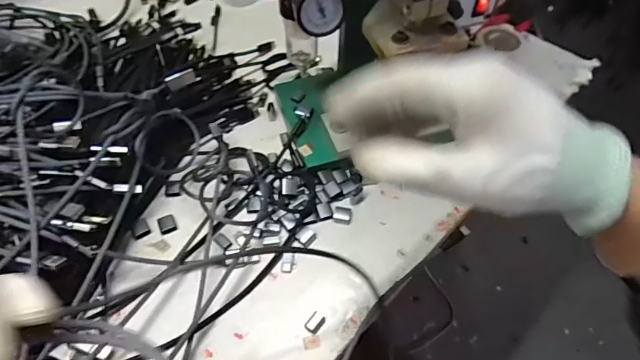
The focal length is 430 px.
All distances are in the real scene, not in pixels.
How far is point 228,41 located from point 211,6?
75 mm

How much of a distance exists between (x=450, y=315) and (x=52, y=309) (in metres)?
1.054

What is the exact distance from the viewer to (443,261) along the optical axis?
1.197m

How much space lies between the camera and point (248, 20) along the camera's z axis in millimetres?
560

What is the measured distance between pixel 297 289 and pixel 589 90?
90.6 centimetres

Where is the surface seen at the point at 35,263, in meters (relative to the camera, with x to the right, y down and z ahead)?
(-0.189, 0.055, 0.288)

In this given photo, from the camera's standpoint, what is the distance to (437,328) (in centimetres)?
107.2

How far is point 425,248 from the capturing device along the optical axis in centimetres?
37.2

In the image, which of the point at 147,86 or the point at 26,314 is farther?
the point at 147,86

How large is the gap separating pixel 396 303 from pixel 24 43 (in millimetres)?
935

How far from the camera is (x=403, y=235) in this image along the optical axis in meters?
0.380

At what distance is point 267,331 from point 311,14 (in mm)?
252

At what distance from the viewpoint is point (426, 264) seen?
1.174 metres

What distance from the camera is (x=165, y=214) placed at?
38.5 centimetres

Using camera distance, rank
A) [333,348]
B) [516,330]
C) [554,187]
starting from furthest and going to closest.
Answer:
[516,330], [333,348], [554,187]

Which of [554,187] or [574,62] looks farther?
[574,62]

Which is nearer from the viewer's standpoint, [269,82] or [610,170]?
[610,170]

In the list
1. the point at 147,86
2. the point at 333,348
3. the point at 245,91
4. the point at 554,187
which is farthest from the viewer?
the point at 245,91

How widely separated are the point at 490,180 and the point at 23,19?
57.6 centimetres

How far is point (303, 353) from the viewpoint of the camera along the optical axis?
32.1 centimetres

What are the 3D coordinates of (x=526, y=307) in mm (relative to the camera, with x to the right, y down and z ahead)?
(512, 316, 1074)

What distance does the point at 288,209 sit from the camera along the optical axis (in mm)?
387

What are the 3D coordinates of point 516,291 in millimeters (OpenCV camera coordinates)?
(495, 281, 1092)
